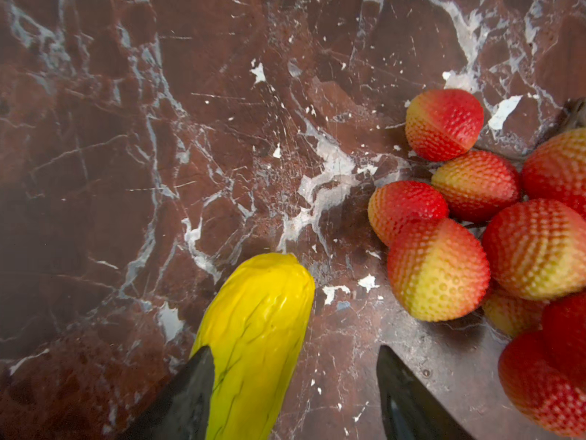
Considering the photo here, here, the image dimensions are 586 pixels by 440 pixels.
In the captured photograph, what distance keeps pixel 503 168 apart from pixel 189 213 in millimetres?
172

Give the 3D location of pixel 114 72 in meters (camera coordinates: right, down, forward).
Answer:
(-0.117, -0.090, 0.162)

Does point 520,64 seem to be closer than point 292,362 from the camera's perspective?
No

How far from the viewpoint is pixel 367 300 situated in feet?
0.50

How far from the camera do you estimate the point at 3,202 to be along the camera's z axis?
160mm

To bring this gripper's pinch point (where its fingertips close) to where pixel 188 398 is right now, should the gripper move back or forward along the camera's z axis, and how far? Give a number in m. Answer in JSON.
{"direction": "back", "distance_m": 0.021}

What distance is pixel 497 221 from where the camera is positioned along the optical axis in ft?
0.35

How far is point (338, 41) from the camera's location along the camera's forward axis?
0.16 m

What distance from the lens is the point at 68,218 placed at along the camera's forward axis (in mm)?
158

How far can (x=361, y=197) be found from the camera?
0.15 m

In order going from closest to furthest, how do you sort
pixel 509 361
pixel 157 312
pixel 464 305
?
pixel 464 305, pixel 509 361, pixel 157 312

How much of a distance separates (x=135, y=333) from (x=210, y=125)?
0.428ft

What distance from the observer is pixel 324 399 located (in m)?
0.15

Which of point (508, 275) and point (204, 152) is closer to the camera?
point (508, 275)

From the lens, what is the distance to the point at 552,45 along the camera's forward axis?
15.6cm

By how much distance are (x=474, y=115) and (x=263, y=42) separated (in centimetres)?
13.1

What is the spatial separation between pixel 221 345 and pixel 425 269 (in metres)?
0.09

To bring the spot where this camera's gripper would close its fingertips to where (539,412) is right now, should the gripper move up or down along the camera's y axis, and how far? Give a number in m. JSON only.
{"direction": "down", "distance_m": 0.023}

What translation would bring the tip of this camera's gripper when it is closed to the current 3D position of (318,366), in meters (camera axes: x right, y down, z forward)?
(0.016, 0.033, 0.056)

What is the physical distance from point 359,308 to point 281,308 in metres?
0.06

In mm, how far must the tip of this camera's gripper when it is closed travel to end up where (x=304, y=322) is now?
25

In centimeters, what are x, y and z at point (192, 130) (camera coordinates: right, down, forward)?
(-6.5, -5.4, 15.9)

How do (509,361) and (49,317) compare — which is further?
(49,317)

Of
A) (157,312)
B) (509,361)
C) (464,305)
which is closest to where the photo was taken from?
(464,305)

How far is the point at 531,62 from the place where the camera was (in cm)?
15.6

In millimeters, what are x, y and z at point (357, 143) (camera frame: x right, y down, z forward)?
(41, -45, 156)

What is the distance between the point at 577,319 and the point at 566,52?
6.65 inches
